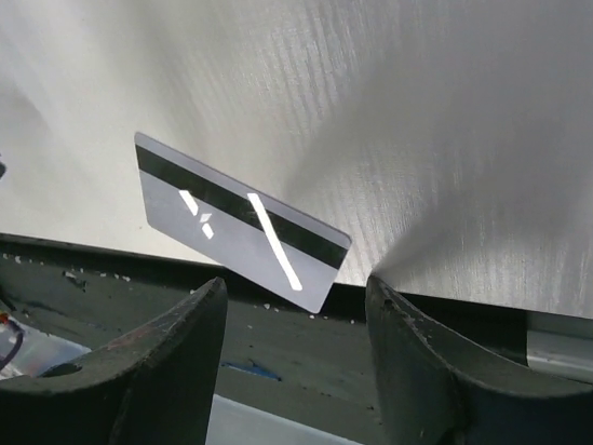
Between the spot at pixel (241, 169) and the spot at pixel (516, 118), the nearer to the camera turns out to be the spot at pixel (516, 118).
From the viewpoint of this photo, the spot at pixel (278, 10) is 9.5cm away.
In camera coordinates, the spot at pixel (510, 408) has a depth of 4.8cm.
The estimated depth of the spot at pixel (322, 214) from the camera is 13.5cm.
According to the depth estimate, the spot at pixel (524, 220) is 10.3cm from the camera.
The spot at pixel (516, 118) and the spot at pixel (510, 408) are 6.2cm apart.
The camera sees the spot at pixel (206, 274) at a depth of 20.4cm.
